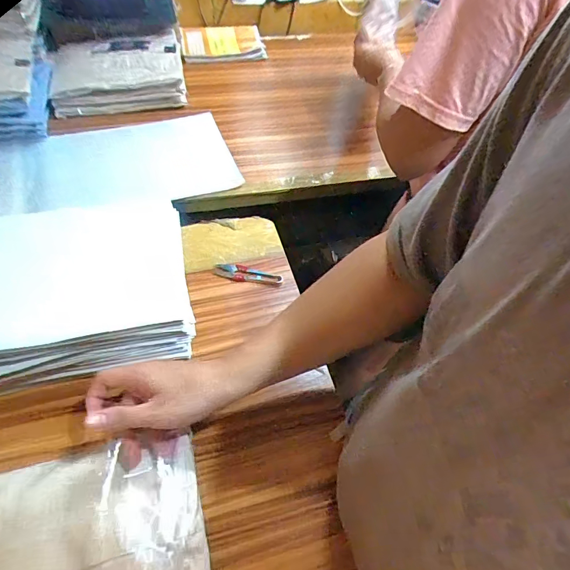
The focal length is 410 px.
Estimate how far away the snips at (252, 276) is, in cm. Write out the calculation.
Opposite edges: (213, 270), (283, 278)
Physical size ~ 10.5 cm
Size in the image = sqrt((283 - 213)**2 + (278 - 270)**2) = 70 px
Distance = focal length * physical size / size in the image = 410 * 10.5 / 70 = 61.5 cm
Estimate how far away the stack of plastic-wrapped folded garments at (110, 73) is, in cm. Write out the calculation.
Opposite edges: (49, 87), (183, 69)
Physical size ~ 26.9 cm
Size in the image = sqrt((183 - 49)**2 + (87 - 69)**2) = 135 px
Distance = focal length * physical size / size in the image = 410 * 26.9 / 135 = 81.7 cm
